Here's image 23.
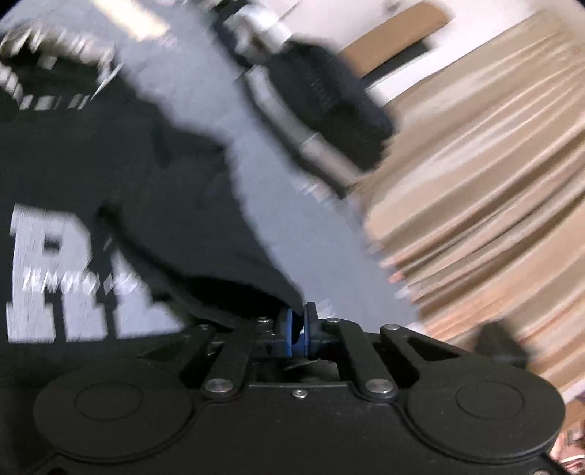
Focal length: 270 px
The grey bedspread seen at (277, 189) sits 38.4 cm from the camera.
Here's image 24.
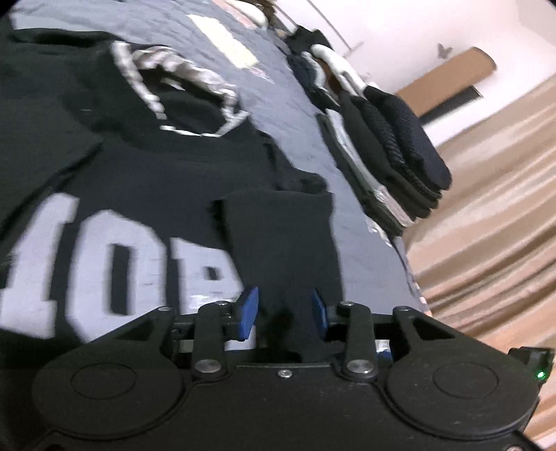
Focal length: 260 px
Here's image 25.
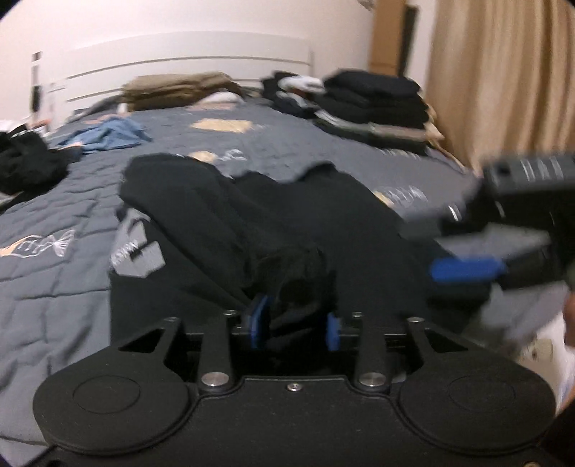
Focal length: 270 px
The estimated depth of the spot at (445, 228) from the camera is 13.1 cm.
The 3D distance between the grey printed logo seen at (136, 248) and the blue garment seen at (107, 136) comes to 64.3 cm.
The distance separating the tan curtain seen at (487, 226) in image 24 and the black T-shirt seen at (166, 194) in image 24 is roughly 147.0 cm.
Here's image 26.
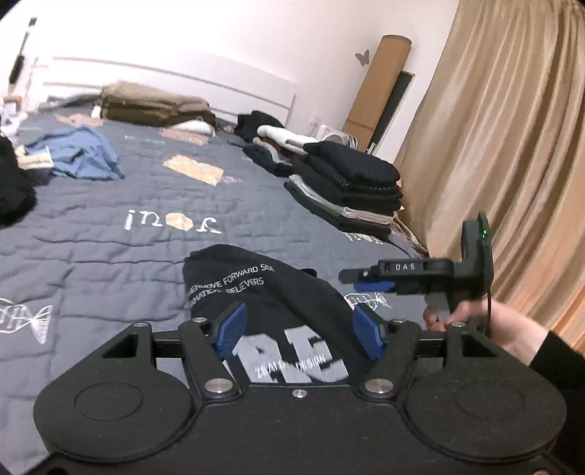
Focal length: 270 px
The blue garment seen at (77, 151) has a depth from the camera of 48.9 cm.
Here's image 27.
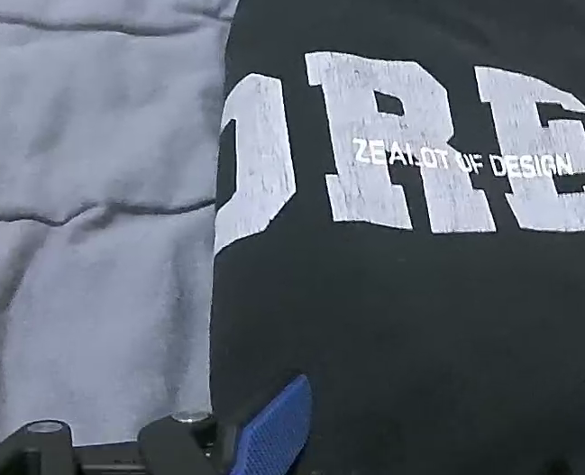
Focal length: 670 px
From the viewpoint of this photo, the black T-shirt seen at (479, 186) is 21.7 cm away.
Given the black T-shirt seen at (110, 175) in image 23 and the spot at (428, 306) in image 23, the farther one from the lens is the spot at (428, 306) in image 23.
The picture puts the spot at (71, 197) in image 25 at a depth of 32.4 cm.
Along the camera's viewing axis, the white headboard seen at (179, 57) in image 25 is 131.6 cm out.
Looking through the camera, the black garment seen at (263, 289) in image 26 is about 31.8 cm away.
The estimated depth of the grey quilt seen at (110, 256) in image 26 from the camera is 33.2 cm.
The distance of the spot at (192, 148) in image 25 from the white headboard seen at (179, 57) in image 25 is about 130.4 cm.
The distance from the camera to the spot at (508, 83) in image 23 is 102.2 cm.
